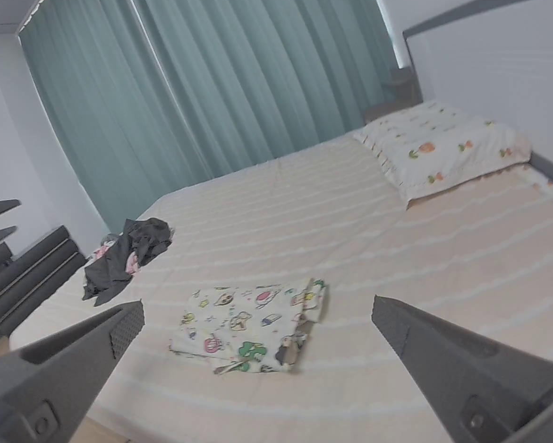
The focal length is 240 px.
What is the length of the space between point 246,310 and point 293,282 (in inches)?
4.45

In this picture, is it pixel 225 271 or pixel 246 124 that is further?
pixel 246 124

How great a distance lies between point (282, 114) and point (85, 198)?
243.5cm

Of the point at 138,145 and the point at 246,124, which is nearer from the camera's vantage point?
the point at 246,124

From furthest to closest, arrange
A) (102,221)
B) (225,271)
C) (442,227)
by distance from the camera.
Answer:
1. (102,221)
2. (225,271)
3. (442,227)

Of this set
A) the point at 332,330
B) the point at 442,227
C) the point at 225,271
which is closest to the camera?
the point at 332,330

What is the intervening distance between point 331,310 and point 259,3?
5.862 feet

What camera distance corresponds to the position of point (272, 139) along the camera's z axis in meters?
1.765

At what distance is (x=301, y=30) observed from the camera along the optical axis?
131.4 cm

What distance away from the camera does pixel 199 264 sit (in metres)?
0.763

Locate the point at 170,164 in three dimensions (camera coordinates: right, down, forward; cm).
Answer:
(-93.2, -48.9, 198.9)

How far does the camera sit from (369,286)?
0.464 meters

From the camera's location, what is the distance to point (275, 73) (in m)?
1.498

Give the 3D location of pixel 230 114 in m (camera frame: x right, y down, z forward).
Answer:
(-0.339, -0.797, 1.700)

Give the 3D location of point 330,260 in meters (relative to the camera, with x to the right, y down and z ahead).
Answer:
(0.125, 0.091, 0.569)

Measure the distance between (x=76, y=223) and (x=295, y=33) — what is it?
9.322 ft

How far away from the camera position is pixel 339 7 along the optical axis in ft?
3.952

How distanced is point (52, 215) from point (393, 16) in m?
3.418

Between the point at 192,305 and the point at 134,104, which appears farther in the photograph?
the point at 134,104

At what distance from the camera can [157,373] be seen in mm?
439

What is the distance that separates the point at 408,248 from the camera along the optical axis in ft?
1.636

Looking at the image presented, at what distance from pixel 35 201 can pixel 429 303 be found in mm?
3056

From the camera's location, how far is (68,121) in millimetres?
1890
